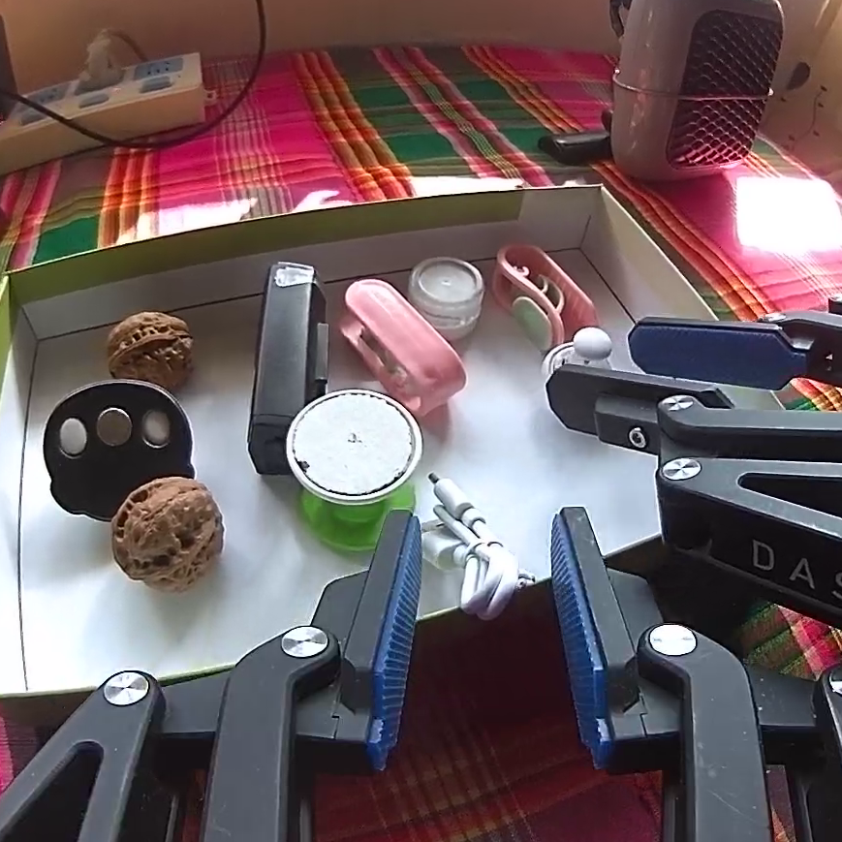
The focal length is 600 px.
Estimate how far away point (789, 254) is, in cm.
31.1
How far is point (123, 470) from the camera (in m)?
0.14
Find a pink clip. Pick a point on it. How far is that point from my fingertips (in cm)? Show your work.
Where the fingertips would meet: pixel (482, 530), depth ~ 13.1 cm
Pink clip: pixel (416, 365), depth ~ 17.8 cm
Ahead = object depth - fingertip depth = 17.8 - 13.1 = 4.7 cm
Right of the fingertips ~ -2.0 cm
Down from the fingertips ~ -3.8 cm
Distance = sqrt(ahead**2 + right**2 + down**2) = sqrt(4.7**2 + (-2.0)**2 + (-3.8)**2) = 6.4 cm
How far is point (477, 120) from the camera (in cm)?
35.5
